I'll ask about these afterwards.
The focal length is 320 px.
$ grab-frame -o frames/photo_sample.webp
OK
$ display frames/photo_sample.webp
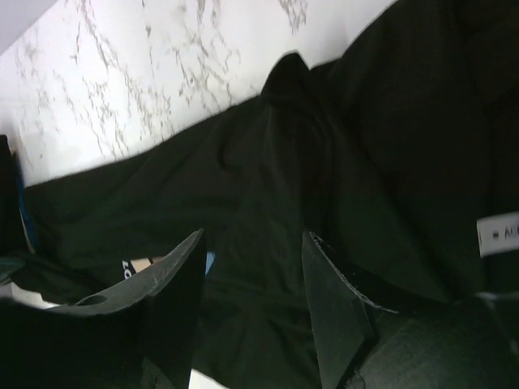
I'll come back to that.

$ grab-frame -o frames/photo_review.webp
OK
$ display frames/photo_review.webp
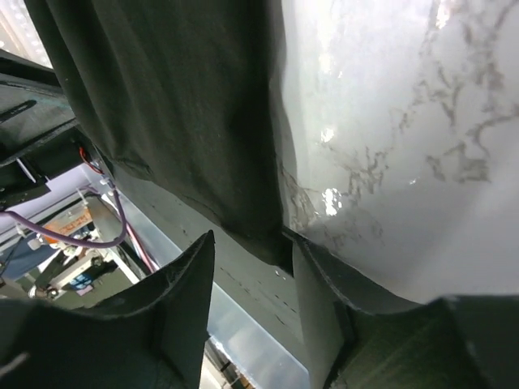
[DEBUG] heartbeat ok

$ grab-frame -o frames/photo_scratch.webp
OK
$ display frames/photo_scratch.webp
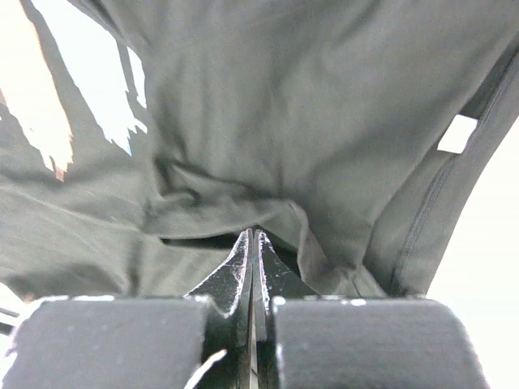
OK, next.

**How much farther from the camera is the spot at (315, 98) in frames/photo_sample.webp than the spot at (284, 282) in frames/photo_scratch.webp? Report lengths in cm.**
9.4

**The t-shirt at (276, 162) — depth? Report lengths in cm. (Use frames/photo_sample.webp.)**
19.4

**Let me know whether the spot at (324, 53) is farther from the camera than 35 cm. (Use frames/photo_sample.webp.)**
no

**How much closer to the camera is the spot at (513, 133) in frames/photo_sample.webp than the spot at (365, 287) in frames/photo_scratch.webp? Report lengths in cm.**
7.1

